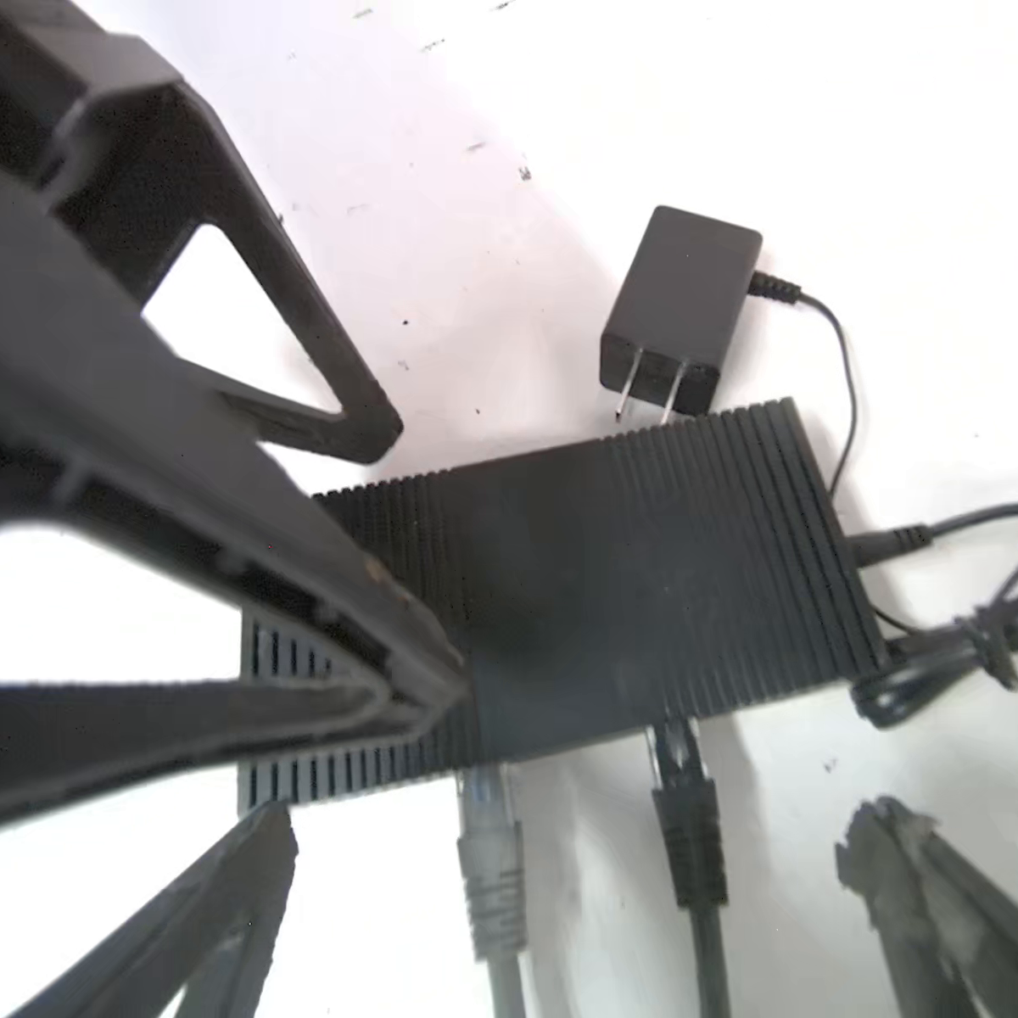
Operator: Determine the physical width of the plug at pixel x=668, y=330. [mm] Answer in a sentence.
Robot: Measured across, the plug at pixel x=668, y=330 comes to 34 mm.
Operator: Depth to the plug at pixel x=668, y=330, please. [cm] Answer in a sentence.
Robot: Seen from the camera, the plug at pixel x=668, y=330 lies at a depth of 15.9 cm.
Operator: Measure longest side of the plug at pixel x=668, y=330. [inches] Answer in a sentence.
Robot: At its longest, the plug at pixel x=668, y=330 measures roughly 2.3 in.
